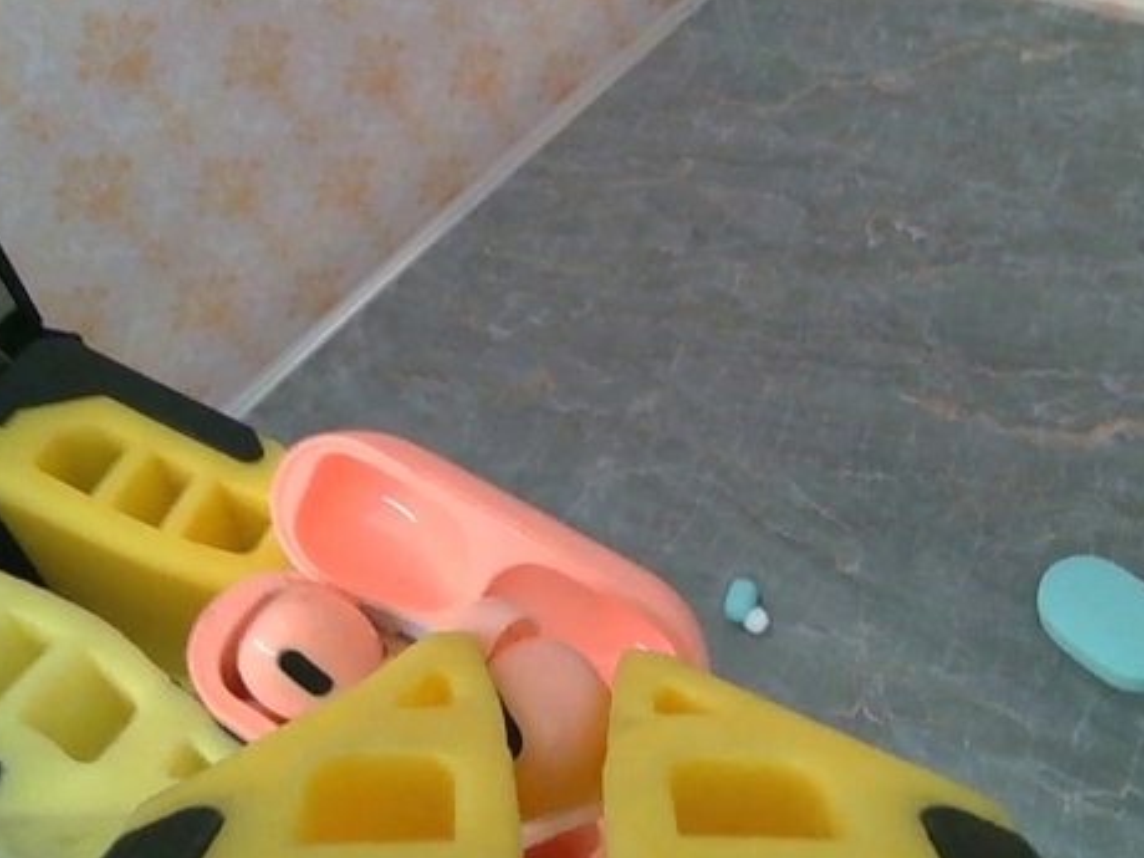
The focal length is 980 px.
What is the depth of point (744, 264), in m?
0.617
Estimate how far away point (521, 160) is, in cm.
76.4
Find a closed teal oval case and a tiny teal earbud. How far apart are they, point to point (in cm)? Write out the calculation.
Closed teal oval case: at (1112, 622), depth: about 39.8 cm
Tiny teal earbud: at (747, 603), depth: about 47.1 cm
Difference across the image: about 13.8 cm
Depth difference = 47.1 - 39.8 = 7.3 cm
Distance = sqrt(difference across the image^2 + depth difference^2) = sqrt(13.8^2 + 7.3^2) = 15.6 cm
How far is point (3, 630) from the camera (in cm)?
11.9
